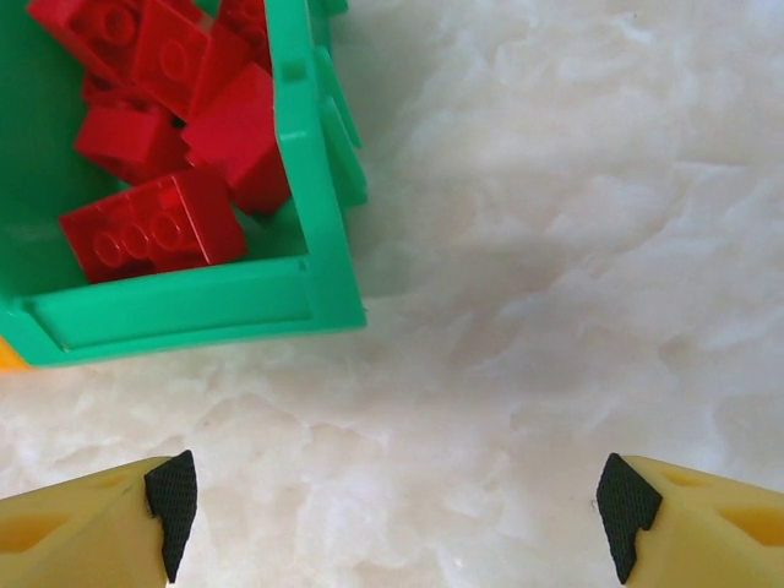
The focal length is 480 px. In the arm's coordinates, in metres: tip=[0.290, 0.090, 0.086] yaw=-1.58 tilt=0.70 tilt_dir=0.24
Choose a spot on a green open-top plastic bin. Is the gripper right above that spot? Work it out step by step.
Green open-top plastic bin: pixel (312, 184)
Going straight down, the gripper lands at: (439, 449)
Gap right in the image ≈ -0.023 m
Gap up in the image ≈ 0.070 m
Image right, in the arm's axes = (cos(yaw), sin(yaw)) = (cos(-1.58), sin(-1.58)) = (-0.009, -1.000)
Image up, in the arm's axes = (-sin(yaw), cos(yaw)) = (1.000, -0.009)
Move = gap right * image right + gap up * image up = -0.023 * (-0.009, -1.000) + 0.070 * (1.000, -0.009) = (0.070, 0.022) m
Target = tip + move = (0.290, 0.090) + (0.070, 0.022) = (0.360, 0.112) m
Distance to move = sqrt(0.070^2 + 0.022^2) = 0.073 m
Lined up (within 0.02 m)? 0.073 >= 0.02, so no
